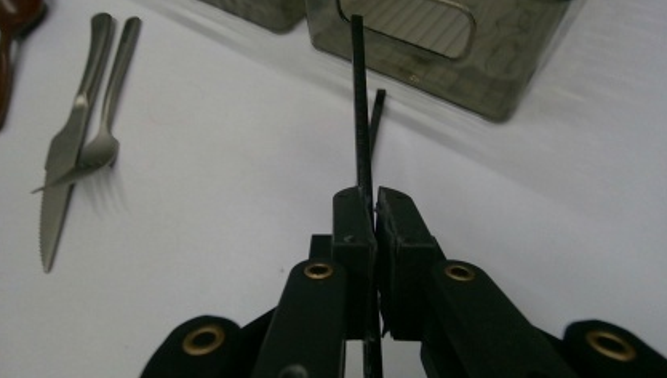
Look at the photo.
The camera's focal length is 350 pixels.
Q1. From the camera's point of view, how much farther is the surface at column 88, row 108 than the surface at column 439, row 210 (cm)?
A1. 6.6 cm

Q2. depth from camera for the surface at column 341, row 202
(in cm)
A2. 9.2 cm

Q3. Guess how far the surface at column 13, row 28 is from the lens. (in cm)
A3. 29.1 cm

Q4. Give the 3D distance separating the black chopstick at column 362, row 117 and the surface at column 242, row 298. (in cm)
A4. 10.0 cm

Q5. whats closer to the camera the surface at column 242, row 298 or the black chopstick at column 362, row 117
A5. the black chopstick at column 362, row 117

Q6. In this picture, how far from the camera is the surface at column 597, row 287 (cm)?
A6. 14.9 cm

Q7. How far apart, point to point, are the surface at column 560, row 21 and the surface at column 88, row 108 (cm)?
A7. 28.6 cm

